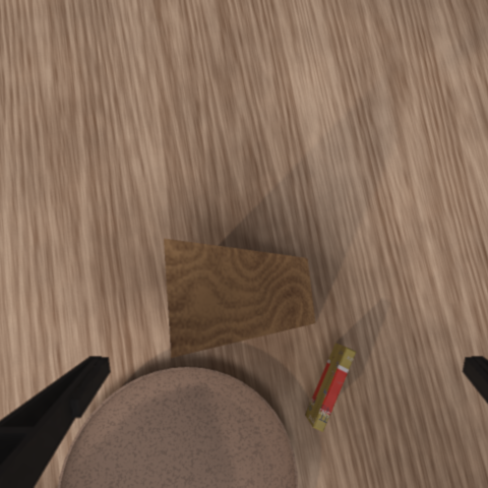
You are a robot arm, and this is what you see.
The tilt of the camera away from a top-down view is 10°.
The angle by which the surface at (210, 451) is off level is 0°.
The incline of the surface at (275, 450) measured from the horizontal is 29°.
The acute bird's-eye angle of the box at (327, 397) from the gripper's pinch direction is 65°.
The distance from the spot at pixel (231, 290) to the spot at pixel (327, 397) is 9.8 cm.
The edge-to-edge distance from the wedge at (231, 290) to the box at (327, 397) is 1.9 cm.
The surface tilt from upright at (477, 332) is 90°.
